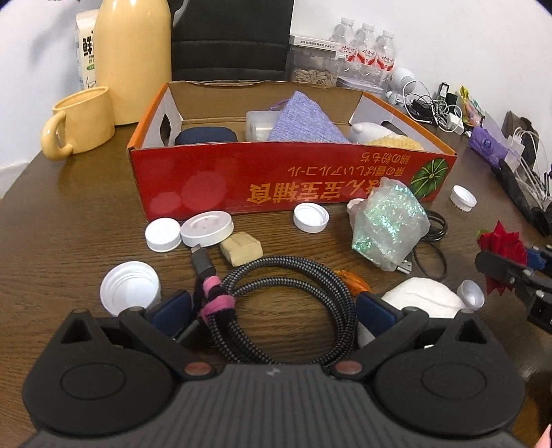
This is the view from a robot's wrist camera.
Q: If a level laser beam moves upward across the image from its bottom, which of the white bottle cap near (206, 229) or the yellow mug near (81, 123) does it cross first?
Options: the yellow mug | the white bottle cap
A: the white bottle cap
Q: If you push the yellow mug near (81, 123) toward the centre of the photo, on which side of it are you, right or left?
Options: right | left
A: left
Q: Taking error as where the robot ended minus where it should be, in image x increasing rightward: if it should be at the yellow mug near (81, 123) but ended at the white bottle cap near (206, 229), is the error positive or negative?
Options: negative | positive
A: positive
